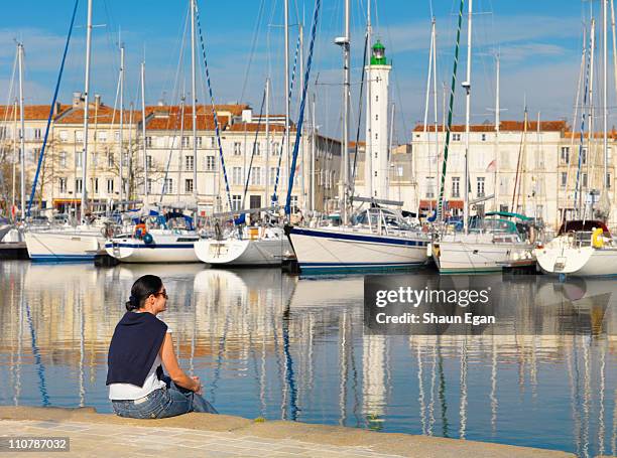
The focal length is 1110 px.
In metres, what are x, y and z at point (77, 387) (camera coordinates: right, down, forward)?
(-2.90, 1.99, 13.88)

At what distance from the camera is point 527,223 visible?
154 ft

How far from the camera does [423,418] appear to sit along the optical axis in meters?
12.2

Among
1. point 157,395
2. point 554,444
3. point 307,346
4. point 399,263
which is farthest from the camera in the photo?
point 399,263

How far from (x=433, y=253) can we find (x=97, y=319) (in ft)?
62.3

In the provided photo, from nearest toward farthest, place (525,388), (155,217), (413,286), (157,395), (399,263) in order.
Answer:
(157,395)
(525,388)
(413,286)
(399,263)
(155,217)

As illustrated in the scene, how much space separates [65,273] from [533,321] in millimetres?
21215

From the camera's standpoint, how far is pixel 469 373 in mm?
15250

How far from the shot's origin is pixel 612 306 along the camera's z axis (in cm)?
2636

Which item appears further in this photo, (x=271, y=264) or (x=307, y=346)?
(x=271, y=264)

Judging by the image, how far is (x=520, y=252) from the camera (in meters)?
40.3

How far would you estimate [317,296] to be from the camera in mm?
29375

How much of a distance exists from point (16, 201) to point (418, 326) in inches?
2306

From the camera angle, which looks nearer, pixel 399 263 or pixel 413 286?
pixel 413 286

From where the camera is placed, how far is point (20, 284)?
33406 mm

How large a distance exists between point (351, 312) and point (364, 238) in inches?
583

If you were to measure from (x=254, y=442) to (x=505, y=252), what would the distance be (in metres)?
31.9

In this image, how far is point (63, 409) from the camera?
9.82 m

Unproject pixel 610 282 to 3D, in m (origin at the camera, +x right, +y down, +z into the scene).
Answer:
(9.62, 1.70, 35.25)

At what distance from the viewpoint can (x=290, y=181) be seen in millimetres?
38094

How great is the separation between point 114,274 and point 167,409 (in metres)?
30.5

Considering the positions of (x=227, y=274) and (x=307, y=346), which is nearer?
(x=307, y=346)

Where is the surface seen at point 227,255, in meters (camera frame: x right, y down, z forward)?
(-3.07, 0.99, 41.84)
